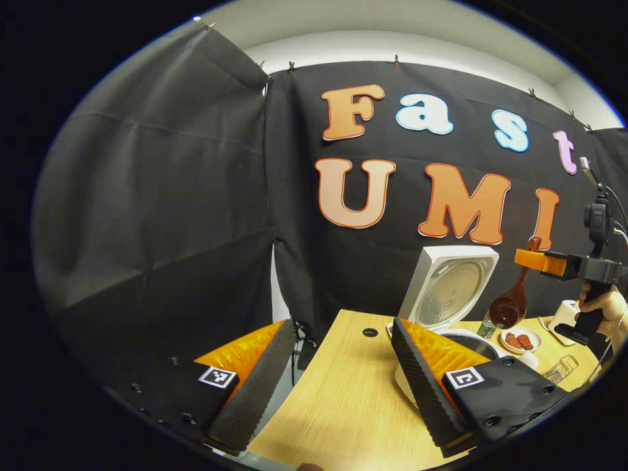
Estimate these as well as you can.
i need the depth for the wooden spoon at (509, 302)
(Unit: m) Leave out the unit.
0.239
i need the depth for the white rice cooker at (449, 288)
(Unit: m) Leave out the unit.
0.360
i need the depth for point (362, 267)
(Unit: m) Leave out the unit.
0.873
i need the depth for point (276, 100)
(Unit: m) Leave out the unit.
0.841
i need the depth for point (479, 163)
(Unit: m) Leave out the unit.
0.569
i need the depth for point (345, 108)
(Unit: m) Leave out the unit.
0.737
